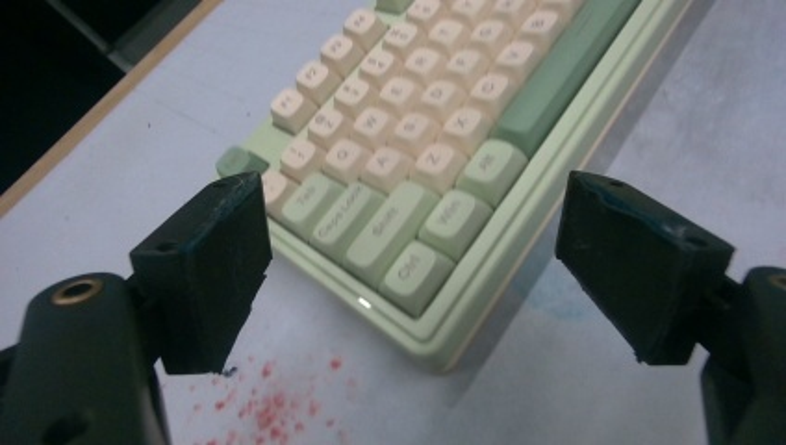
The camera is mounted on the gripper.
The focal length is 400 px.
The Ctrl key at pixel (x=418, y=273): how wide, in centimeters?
1.6 centimeters
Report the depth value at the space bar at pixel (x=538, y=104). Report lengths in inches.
5.8 inches
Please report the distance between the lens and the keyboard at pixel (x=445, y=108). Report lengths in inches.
6.4 inches
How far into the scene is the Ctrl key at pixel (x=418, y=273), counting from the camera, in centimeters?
13.0 centimeters
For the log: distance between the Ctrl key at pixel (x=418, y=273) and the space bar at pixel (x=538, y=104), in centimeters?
7.7 centimeters
